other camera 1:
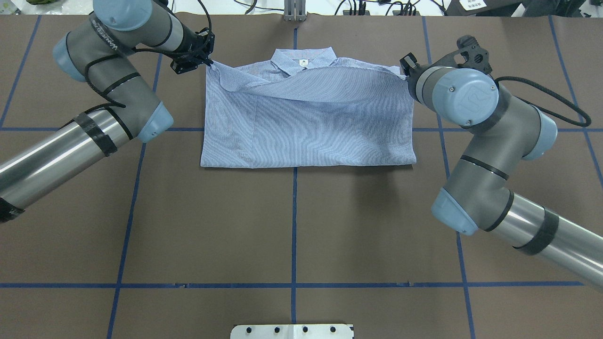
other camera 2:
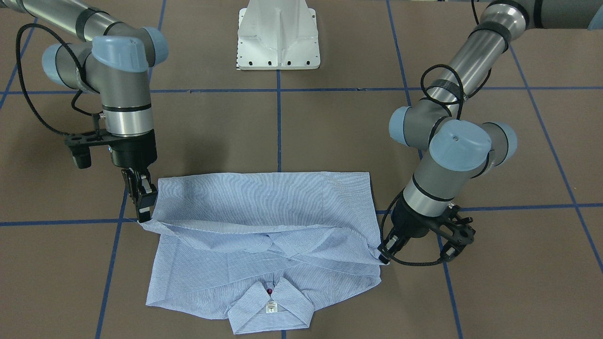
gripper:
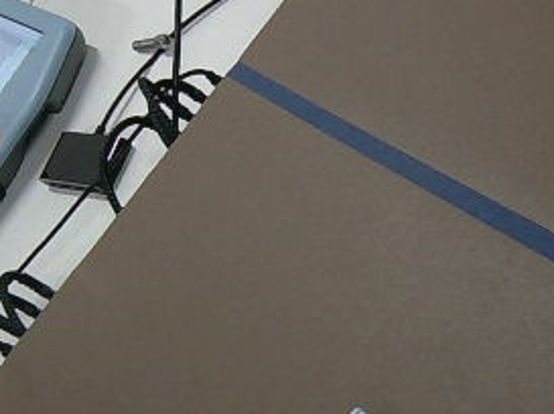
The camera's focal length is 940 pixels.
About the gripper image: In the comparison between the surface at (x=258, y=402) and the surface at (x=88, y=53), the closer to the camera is the surface at (x=258, y=402).
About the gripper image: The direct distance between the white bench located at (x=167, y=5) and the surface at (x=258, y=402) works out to 452 mm.
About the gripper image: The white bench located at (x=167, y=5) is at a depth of 769 mm.
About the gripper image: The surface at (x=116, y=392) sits 446 mm from the camera.
